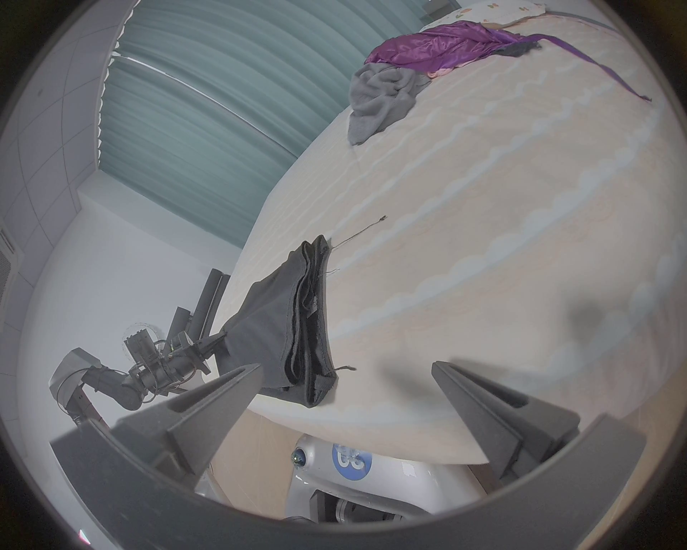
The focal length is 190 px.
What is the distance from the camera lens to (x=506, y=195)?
0.10 meters

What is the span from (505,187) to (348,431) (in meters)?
0.23

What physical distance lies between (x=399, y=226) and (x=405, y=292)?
6.9cm

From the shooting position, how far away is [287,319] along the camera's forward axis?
0.654ft

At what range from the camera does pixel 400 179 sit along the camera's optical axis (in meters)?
0.20

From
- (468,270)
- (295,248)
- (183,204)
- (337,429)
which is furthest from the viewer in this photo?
(183,204)

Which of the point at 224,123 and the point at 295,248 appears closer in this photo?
the point at 295,248

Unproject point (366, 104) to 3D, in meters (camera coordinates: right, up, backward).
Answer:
(0.046, 0.334, -0.282)

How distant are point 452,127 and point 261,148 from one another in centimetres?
176.6

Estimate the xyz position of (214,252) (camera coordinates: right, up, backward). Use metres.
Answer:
(-1.720, 0.298, -2.176)

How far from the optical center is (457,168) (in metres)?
0.14

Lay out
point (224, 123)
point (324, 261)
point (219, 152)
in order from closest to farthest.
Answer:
point (324, 261) → point (224, 123) → point (219, 152)

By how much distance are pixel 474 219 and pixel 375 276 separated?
94mm

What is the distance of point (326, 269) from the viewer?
23.4cm

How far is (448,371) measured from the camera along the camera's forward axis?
0.244 ft

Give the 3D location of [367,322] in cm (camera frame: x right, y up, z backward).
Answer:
(2.0, -3.9, -15.3)

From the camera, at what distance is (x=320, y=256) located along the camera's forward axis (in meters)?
0.24

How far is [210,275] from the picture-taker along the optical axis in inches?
80.59

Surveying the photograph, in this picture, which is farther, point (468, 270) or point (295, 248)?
point (295, 248)

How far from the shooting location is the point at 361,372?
0.442 ft

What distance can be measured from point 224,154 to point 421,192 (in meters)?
2.01

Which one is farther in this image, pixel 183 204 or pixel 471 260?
pixel 183 204

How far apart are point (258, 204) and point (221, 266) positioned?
3.263 feet
